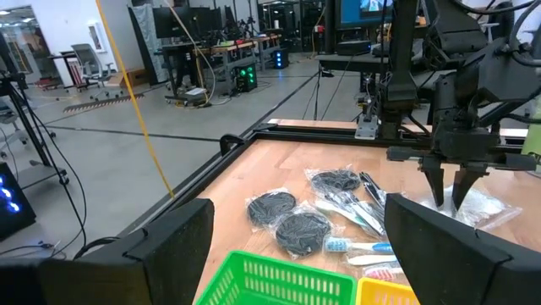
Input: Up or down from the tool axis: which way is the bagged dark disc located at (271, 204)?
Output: down
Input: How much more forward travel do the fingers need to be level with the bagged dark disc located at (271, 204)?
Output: ~34.0 cm
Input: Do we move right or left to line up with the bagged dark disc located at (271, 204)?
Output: left
